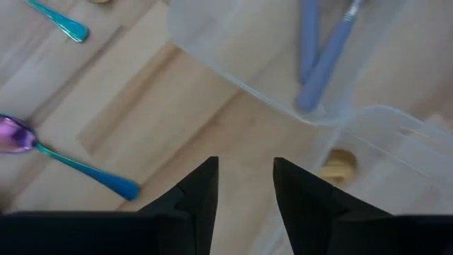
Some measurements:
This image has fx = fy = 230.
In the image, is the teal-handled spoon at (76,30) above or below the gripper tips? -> Above
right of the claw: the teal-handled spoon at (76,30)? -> Nope
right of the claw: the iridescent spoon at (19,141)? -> Nope
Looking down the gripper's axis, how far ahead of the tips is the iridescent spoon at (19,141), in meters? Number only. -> 0.141
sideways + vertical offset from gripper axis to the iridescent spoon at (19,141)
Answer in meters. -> left by 0.248 / down by 0.045
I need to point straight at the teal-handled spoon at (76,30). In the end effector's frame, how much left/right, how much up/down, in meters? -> left by 0.180 / up by 0.073
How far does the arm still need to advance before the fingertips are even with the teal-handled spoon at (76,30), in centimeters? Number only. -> 17.8
